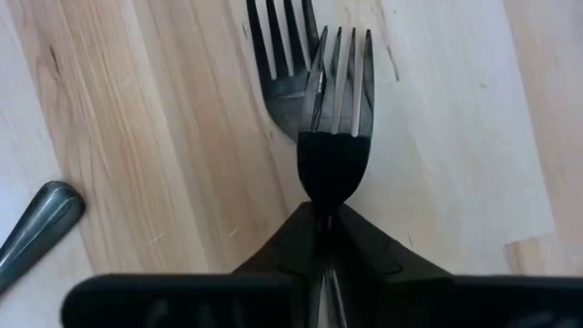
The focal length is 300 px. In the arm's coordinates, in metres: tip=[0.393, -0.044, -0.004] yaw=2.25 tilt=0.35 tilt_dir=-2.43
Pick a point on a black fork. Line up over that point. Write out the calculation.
Black fork: pixel (335, 109)
Spot straight below the gripper: (323, 215)
Gap right in the picture: about 0.003 m
Gap up in the picture: about 0.037 m
Picture right, in the arm's axes = (cos(yaw), sin(yaw)) = (cos(2.25), sin(2.25)) = (-0.628, 0.778)
Picture up, in the arm's axes = (-sin(yaw), cos(yaw)) = (-0.778, -0.628)
Move = gap right * picture right + gap up * picture up = 0.003 * (-0.628, 0.778) + 0.037 * (-0.778, -0.628) = (-0.031, -0.021) m
New position = tip + move = (0.393, -0.044) + (-0.031, -0.021) = (0.362, -0.065) m
Distance to move = sqrt((-0.031)^2 + (-0.021)^2) = 0.037 m
Lined up already (within 0.02 m)? 0.037 >= 0.02, so no
